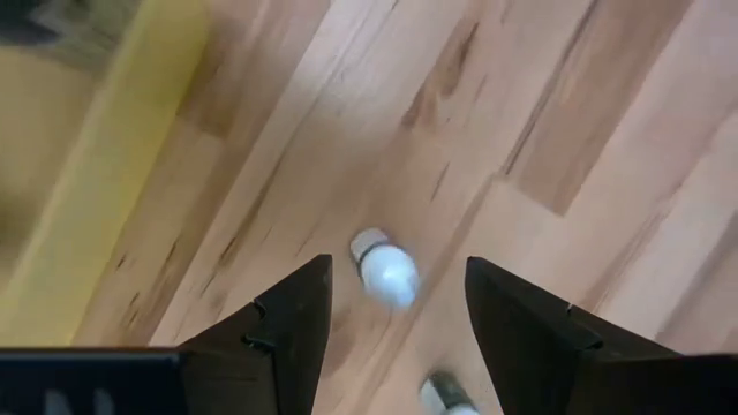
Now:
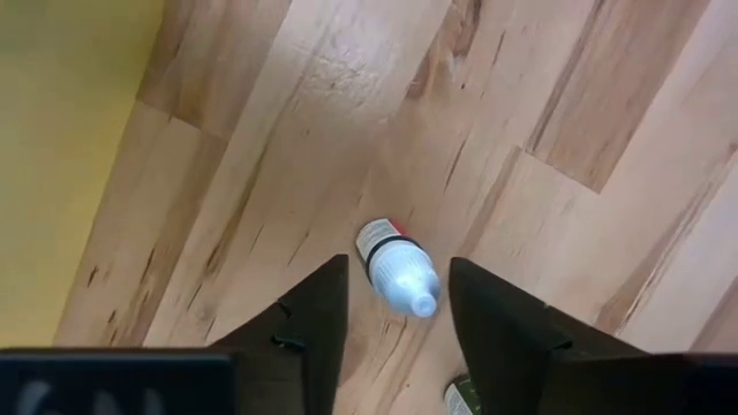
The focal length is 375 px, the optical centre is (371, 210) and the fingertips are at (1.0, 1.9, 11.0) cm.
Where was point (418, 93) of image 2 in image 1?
[411, 123]
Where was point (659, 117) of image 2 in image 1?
[614, 153]
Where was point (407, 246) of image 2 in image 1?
[396, 249]
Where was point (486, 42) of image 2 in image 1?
[468, 85]
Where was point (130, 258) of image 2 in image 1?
[154, 249]
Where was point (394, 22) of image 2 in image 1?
[395, 63]
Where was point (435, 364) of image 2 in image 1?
[413, 360]
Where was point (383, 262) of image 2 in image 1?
[375, 262]
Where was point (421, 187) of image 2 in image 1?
[410, 202]
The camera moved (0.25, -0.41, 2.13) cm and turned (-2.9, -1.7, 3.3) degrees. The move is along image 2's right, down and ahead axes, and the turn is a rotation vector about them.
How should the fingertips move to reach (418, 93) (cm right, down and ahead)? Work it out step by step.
In image 1: (411, 123)
Lens distortion: small
Without the rotation = (411, 123) rotated by (2.9, 1.7, -3.3) degrees = (417, 100)
Parallax in y = 100 - 93 = 7 px, too small to triangulate
Depth: about 12.5 cm
Right of the camera = (x - centre x) * depth / focal length = (418 - 371) * 12.5 / 375 = 1.6 cm
Down from the camera = (y - centre y) * depth / focal length = (93 - 210) * 12.5 / 375 = -3.9 cm
Offset = (right, down, depth) - fingertips = (1.6, -3.9, 12.5) - (1.0, 1.9, 11.0) = (0.6, -5.8, 1.5) cm
Would the fingertips close on that exact spot? no
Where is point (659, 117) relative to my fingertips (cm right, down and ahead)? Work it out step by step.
In image 1: (614, 153)
Lens distortion: small
Without the rotation = (614, 153) rotated by (2.9, 1.7, -3.3) degrees = (628, 117)
Parallax in x = 628 - 659 = -31 px
Pixels from centre = 628 - 371 = 257 px
Depth = (focal length * move right - pixels from centre * move ahead) / parallax = (375 * 0.25 - 257 * 2.13) / (-31) = (93.75 - 547.41) / (-31) = -453.66 / (-31) = 14.6 cm
Right of the camera: about 11.4 cm
Down from the camera: about -3.7 cm
Offset = (right, down, depth) - fingertips = (11.4, -3.7, 14.6) - (1.0, 1.9, 11.0) = (10.4, -5.6, 3.6) cm
Would the fingertips close on that exact spot? no
